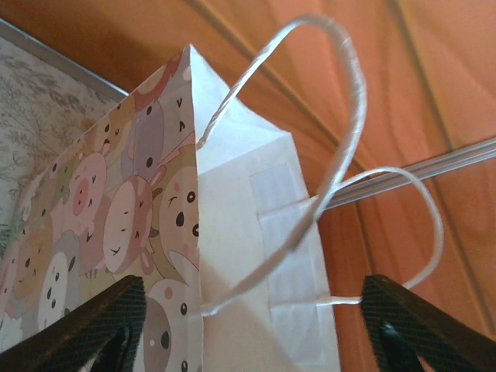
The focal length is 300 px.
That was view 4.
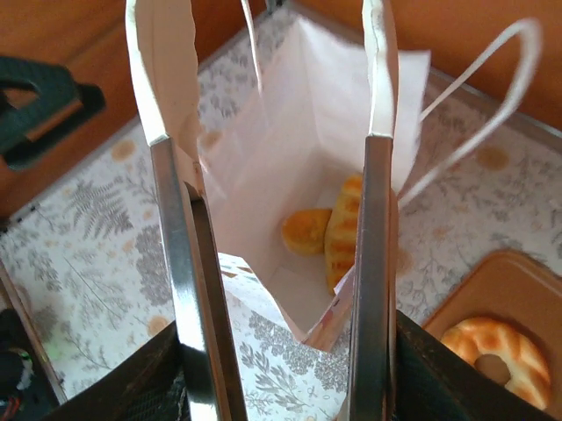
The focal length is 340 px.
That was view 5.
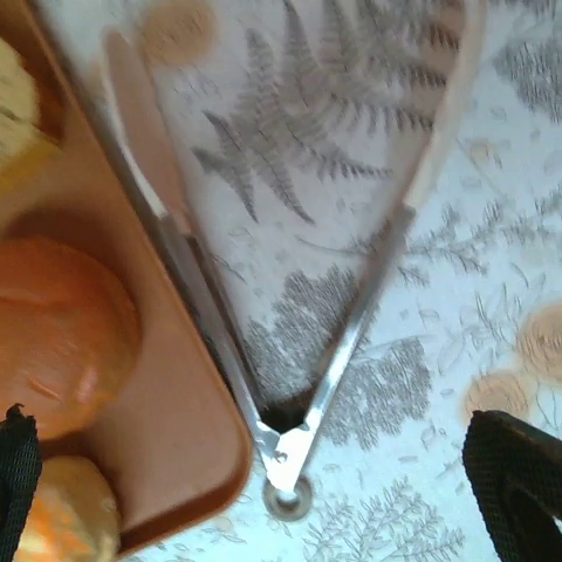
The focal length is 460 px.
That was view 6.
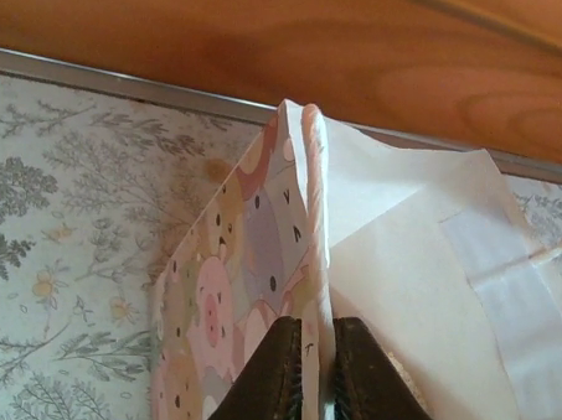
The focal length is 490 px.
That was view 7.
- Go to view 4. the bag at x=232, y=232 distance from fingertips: 17.4 centimeters
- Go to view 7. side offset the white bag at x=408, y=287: right: 5.5 centimeters
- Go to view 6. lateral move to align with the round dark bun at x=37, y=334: left: 8.9 centimeters
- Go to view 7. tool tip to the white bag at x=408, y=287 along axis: 15.6 centimeters
